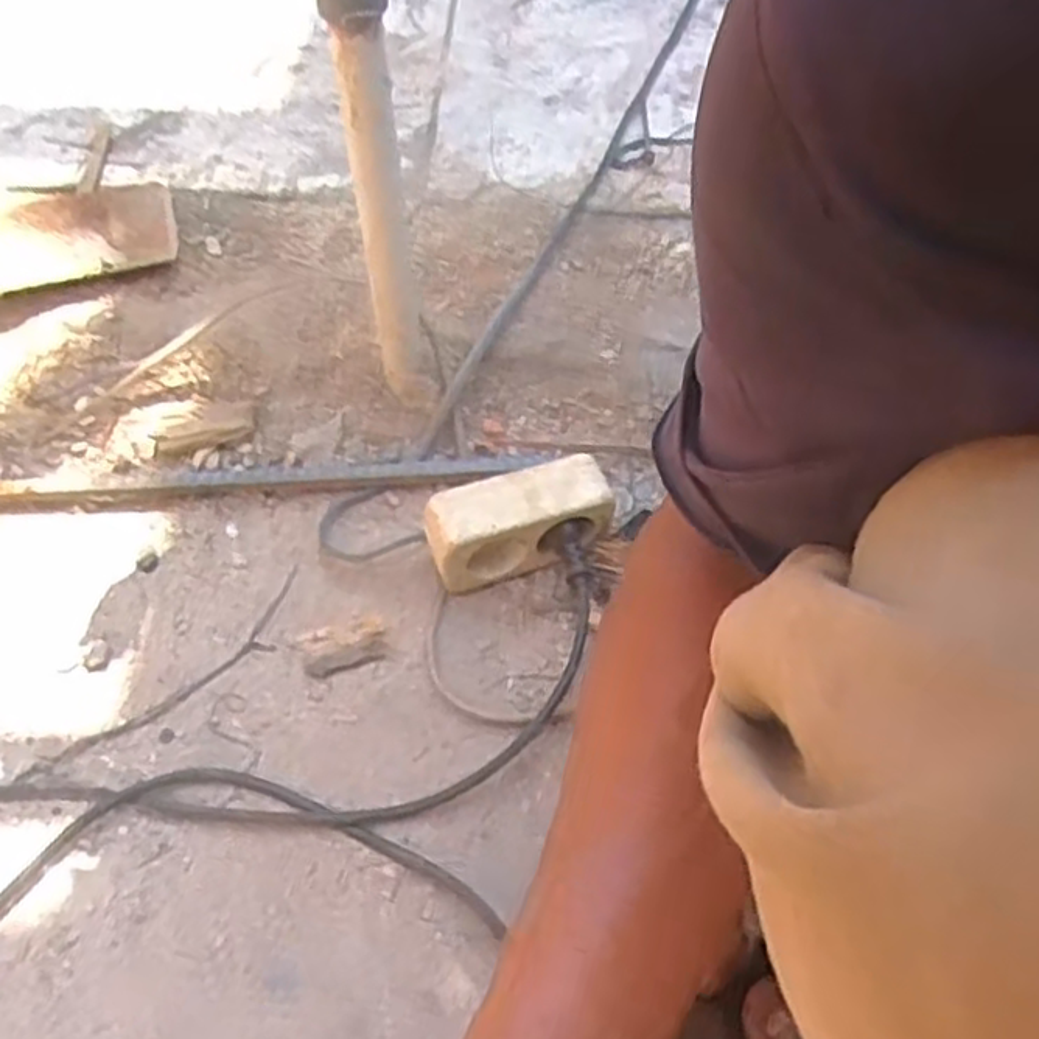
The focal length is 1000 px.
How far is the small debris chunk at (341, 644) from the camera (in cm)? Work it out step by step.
Edge pixels: (302, 660), (386, 633)
True size ≈ 5.2 cm
Size in pixels = √((386 - 302)² + (660 - 633)²) = 88 px
Distance from the camera = focal length · true size / size in pixels = 1000 · 5.2 / 88 = 59.1 cm
